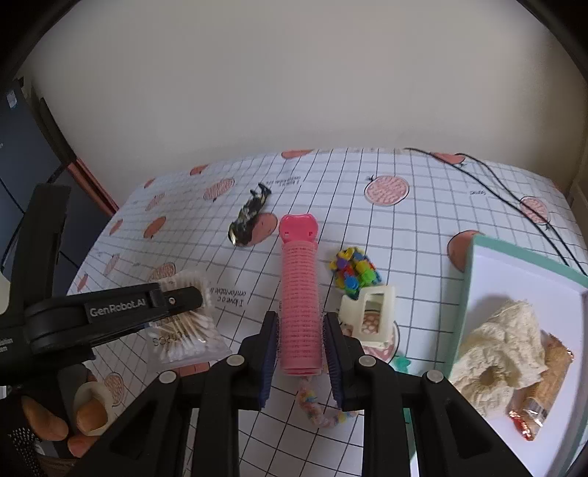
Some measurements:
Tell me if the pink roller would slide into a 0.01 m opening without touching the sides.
no
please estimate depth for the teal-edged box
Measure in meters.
0.178 m
